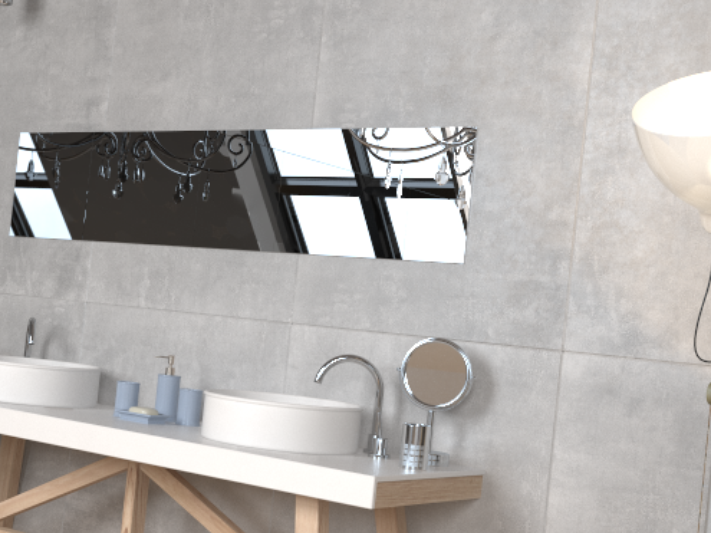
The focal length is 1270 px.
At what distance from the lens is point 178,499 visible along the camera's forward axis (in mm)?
3657

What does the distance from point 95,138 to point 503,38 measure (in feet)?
5.01

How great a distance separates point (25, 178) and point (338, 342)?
1478 millimetres

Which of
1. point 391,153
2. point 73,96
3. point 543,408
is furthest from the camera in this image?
point 73,96

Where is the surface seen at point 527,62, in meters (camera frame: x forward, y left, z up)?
(3.51, -0.46, 0.55)

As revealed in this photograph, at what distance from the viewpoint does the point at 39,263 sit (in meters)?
4.44

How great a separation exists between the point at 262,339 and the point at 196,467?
0.71 meters

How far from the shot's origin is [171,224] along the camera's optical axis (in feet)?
13.5

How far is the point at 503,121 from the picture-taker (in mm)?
3530

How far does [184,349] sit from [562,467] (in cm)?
132

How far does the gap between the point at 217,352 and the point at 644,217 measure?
4.59 feet

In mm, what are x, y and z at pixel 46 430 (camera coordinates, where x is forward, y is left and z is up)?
(3562, 880, -467)

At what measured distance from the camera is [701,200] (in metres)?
2.03

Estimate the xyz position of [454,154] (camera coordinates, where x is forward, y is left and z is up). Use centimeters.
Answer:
(359, -27, 31)

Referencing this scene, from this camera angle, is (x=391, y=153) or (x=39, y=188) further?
(x=39, y=188)

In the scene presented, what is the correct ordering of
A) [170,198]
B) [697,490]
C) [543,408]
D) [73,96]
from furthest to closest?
[73,96]
[170,198]
[543,408]
[697,490]

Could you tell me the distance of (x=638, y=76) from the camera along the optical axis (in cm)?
334

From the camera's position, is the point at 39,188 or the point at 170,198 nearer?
the point at 170,198

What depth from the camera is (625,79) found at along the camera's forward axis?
3.36 m

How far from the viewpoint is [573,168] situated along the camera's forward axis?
3409 mm

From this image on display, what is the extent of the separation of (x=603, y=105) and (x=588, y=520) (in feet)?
3.50

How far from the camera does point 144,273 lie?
4.17 meters

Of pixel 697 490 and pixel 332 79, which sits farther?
pixel 332 79
